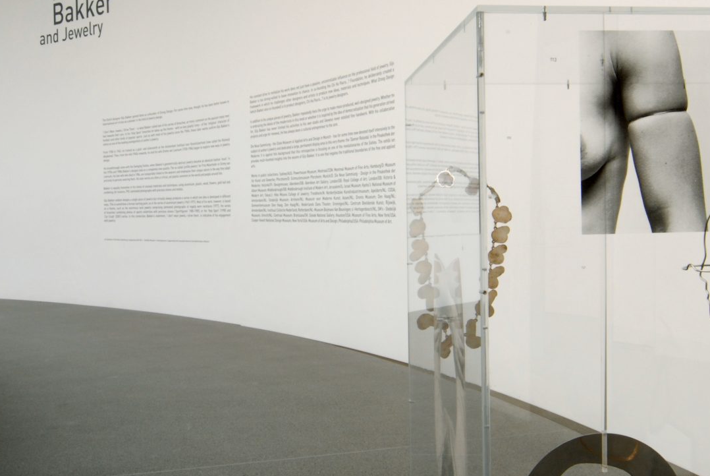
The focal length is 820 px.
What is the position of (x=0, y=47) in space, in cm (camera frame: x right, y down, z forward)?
(-400, -215, 931)

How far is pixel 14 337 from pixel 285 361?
8.28ft

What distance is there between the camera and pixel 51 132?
29.1ft

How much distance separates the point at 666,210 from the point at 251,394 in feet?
10.9

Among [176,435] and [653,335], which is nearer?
[653,335]

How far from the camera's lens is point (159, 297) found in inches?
310

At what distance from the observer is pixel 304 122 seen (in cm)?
611

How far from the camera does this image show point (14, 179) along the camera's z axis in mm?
9233

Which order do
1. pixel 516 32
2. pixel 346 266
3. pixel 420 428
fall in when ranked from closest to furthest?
1. pixel 516 32
2. pixel 420 428
3. pixel 346 266

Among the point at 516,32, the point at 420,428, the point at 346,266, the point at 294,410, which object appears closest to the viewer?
the point at 516,32

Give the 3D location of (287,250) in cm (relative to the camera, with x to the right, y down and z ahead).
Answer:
(-52, 10, 637)

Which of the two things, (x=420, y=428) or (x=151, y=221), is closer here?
(x=420, y=428)

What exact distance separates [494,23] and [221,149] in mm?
5763

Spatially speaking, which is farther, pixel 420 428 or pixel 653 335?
pixel 420 428

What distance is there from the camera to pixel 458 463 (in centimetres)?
170

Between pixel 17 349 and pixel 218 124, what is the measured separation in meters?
2.40

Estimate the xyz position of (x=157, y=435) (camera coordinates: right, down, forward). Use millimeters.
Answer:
(-896, 896, 3805)

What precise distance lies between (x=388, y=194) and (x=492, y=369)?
13.1ft

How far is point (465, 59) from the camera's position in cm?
151

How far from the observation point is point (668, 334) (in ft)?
5.02

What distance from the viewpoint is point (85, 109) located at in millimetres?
8491

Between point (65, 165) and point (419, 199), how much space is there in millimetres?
7610

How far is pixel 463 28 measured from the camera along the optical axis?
1.51 meters
